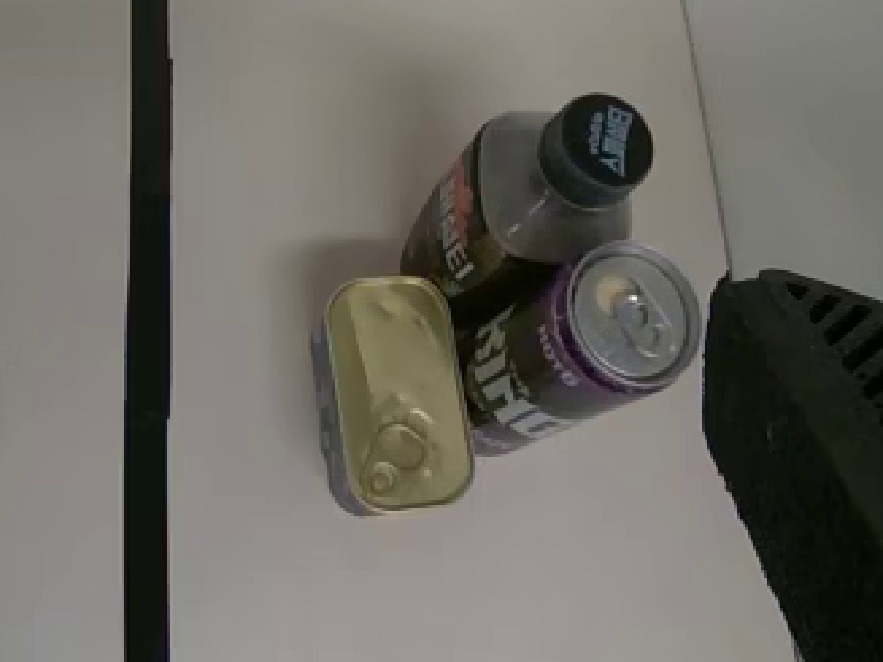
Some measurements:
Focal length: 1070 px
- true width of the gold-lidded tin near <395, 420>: 6.2 cm
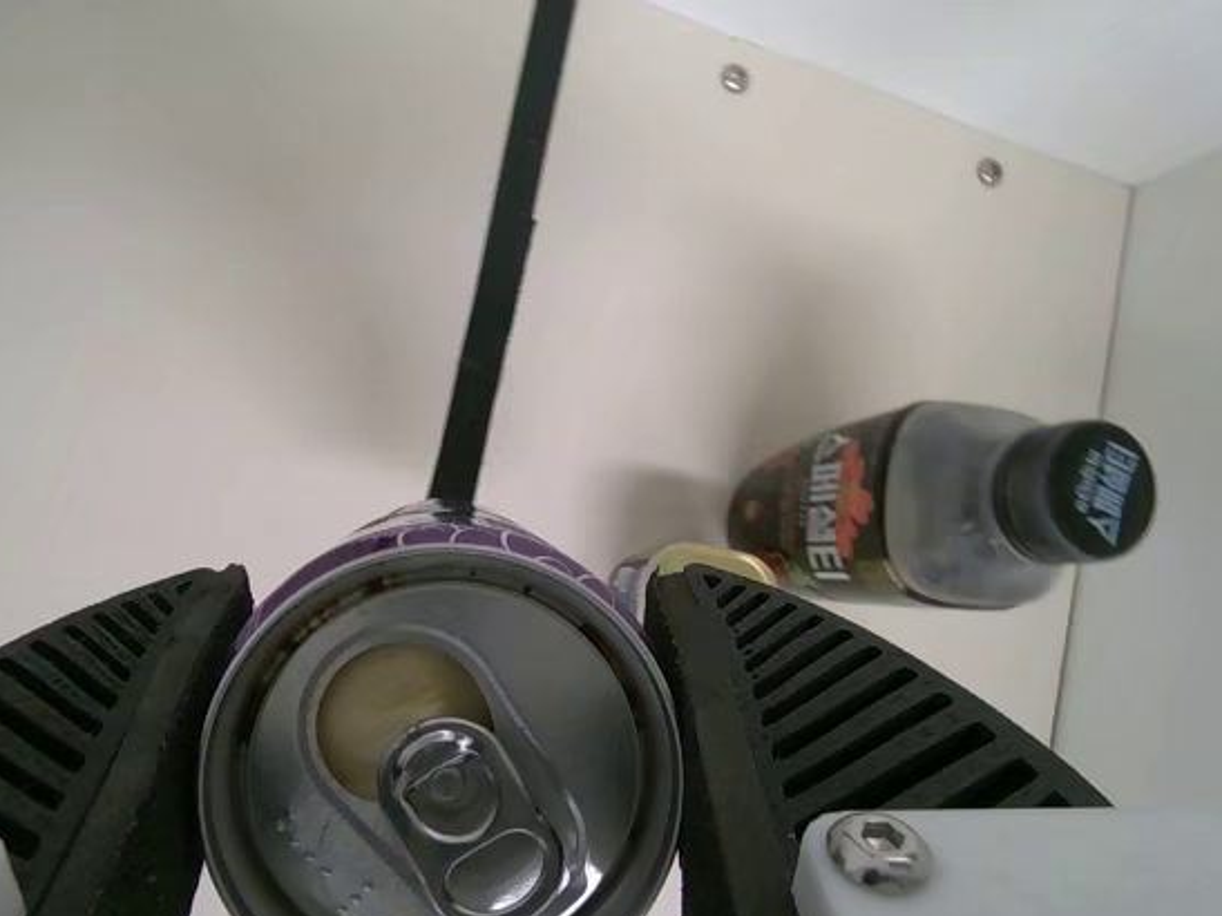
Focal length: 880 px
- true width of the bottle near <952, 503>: 6.4 cm
